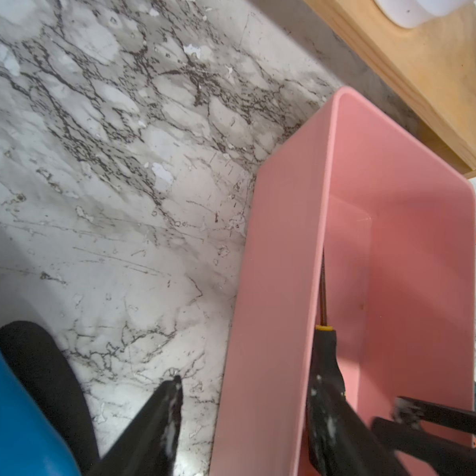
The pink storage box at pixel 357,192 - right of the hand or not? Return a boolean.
True

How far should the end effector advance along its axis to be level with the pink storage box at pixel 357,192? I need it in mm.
Estimated 148 millimeters.

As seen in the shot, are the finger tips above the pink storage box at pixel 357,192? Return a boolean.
False.

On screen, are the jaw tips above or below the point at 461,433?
The jaw tips appear above the point at 461,433 in the picture.

